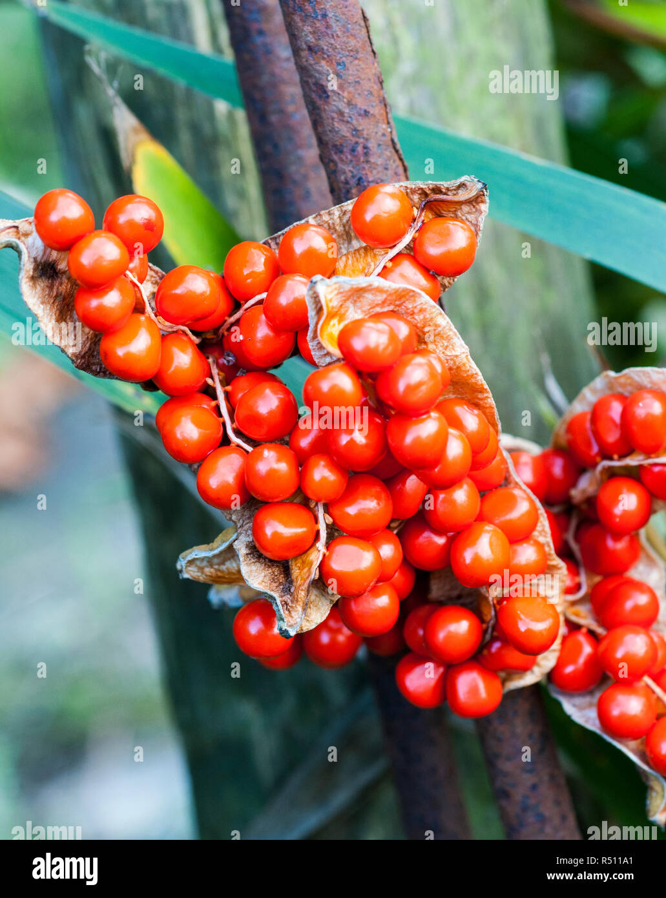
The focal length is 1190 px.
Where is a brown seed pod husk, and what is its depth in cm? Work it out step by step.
Location: (424, 206)
Edge pixels: (274, 250), (486, 197)
Size in pixels = sqrt((486 - 274)^2 + (250 - 197)^2) = 219 px
Real size ≈ 2.9 cm
Depth = focal length * real size / size in pixels = 1190 * 2.9 / 219 = 15.8 cm
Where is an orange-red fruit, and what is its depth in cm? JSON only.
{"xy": [133, 349], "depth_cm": 15.3}
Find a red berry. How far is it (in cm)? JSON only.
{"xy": [479, 554], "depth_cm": 16.0}
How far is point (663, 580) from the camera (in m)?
0.187
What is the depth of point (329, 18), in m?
0.160
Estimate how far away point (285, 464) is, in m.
0.152
